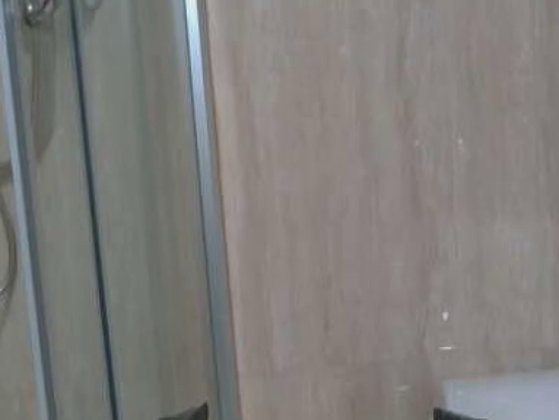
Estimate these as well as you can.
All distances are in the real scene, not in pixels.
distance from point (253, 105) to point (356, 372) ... 43.2 cm.
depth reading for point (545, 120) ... 83.6 cm.
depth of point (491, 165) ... 85.3 cm.
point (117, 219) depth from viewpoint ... 62.1 cm.
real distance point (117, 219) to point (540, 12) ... 75.0 cm.
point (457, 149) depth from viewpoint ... 86.1 cm.
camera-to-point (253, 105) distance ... 93.0 cm.
